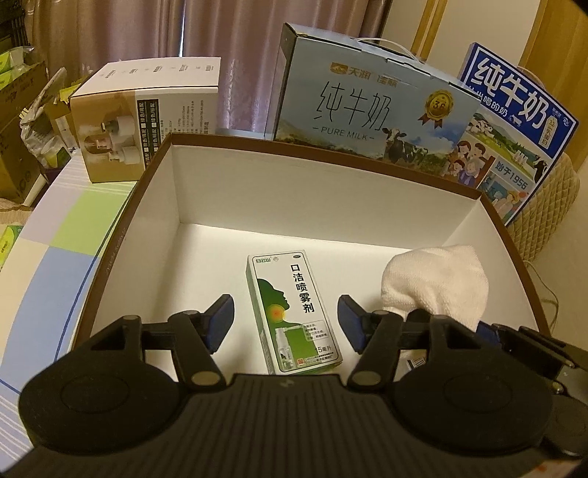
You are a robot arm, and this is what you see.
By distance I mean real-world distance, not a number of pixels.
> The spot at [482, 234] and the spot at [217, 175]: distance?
About 296 millimeters.
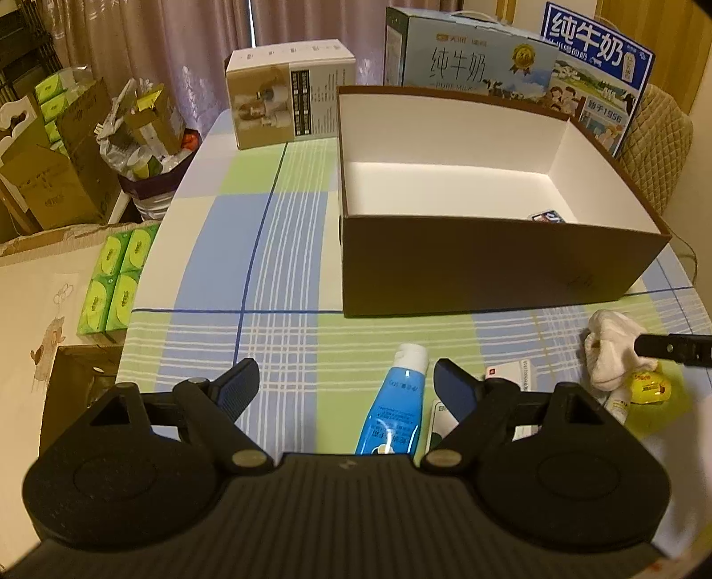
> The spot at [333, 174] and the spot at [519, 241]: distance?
About 277 millimeters.
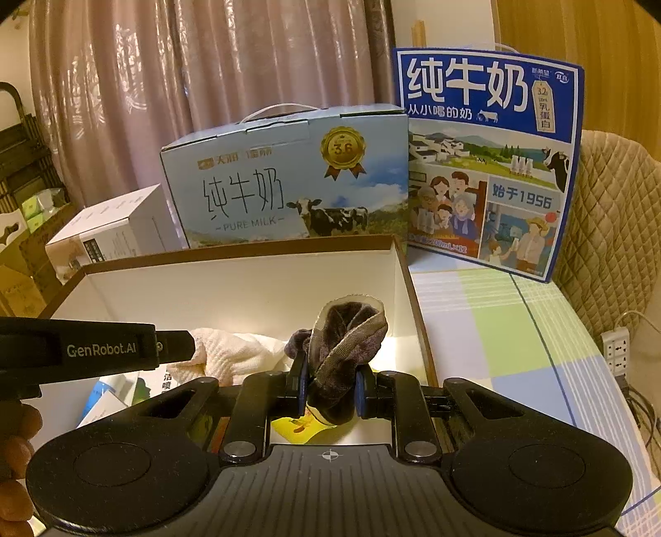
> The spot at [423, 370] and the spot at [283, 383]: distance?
About 86 millimeters.
